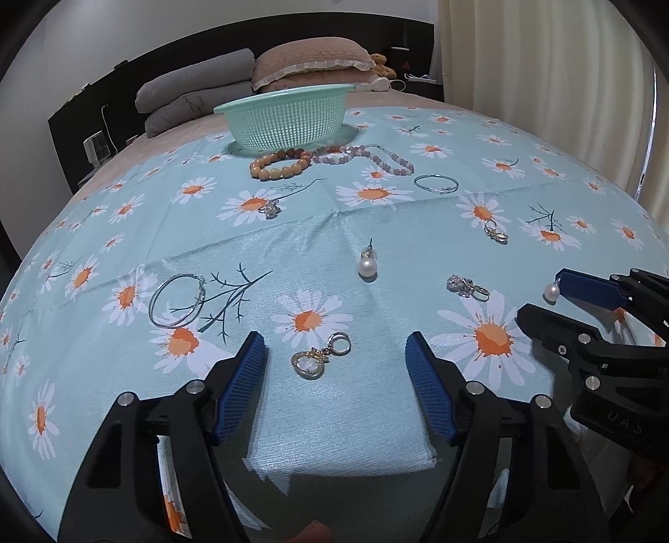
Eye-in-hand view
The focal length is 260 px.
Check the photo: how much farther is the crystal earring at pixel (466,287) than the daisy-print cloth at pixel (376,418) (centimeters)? 5
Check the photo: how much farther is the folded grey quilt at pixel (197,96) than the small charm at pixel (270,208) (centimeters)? 70
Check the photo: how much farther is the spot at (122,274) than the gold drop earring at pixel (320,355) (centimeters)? 5
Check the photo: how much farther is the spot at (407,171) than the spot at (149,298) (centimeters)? 11
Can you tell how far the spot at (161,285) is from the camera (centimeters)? 15
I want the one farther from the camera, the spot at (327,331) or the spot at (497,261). spot at (497,261)
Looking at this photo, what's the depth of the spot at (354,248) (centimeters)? 17
